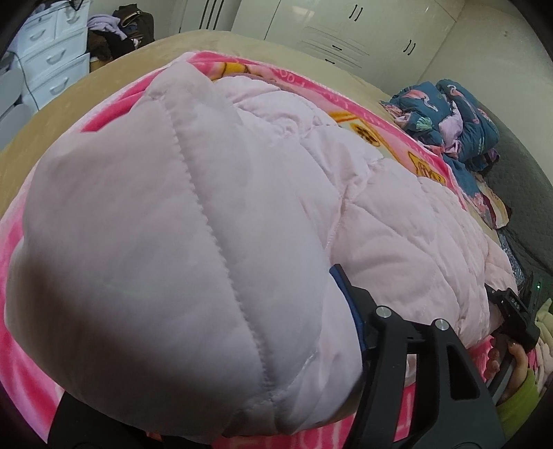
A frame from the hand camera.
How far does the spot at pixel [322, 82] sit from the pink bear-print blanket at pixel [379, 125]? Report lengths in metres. ~0.344 m
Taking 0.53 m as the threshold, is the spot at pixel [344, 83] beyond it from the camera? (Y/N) Y
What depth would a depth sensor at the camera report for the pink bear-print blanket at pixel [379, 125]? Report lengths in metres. ~0.573 m
